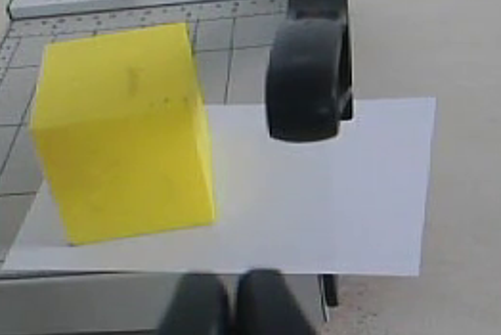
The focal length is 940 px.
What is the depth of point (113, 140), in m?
0.349
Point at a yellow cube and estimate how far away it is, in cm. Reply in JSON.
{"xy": [117, 115], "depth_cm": 34.4}
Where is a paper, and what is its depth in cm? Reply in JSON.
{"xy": [339, 203], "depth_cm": 37.5}
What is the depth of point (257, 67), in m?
0.462
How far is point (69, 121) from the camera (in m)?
0.345
